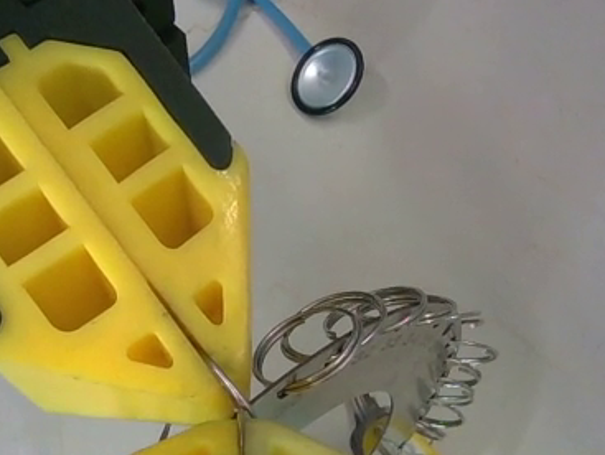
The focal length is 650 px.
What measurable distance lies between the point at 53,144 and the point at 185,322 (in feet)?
0.11

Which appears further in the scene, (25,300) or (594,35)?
(594,35)

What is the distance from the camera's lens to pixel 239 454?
7.9 centimetres

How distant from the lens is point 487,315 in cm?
28.8

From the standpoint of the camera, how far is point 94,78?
101mm

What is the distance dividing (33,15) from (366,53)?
12.24 inches

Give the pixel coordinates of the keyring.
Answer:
(379,365)

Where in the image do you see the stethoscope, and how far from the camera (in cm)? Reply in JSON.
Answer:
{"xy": [323, 76], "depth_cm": 36.1}

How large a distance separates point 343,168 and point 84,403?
10.14 inches

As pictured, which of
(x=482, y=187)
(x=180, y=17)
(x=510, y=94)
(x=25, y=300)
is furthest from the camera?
(x=180, y=17)

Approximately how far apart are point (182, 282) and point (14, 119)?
0.116ft

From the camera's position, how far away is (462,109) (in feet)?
1.19

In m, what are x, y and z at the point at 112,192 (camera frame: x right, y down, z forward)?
(-0.029, -0.005, 0.096)

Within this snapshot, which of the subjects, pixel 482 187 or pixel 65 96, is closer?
pixel 65 96

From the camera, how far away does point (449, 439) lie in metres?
0.26

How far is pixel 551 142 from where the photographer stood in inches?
13.54

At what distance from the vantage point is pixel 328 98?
0.36 metres

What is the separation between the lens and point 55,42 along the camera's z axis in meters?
0.10

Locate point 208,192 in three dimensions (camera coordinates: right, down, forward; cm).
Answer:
(-1.5, -0.6, 10.0)
